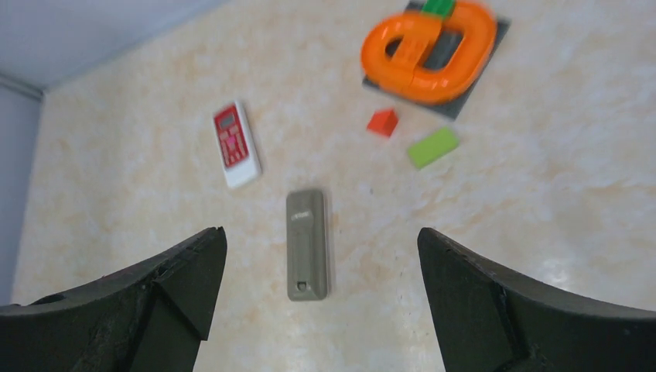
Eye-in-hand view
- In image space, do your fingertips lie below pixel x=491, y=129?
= Yes.
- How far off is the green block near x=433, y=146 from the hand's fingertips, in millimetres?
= 260
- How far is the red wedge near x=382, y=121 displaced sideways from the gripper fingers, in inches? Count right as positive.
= 2.7
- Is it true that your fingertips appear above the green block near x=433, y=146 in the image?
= No.
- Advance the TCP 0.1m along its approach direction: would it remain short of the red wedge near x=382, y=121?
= Yes.
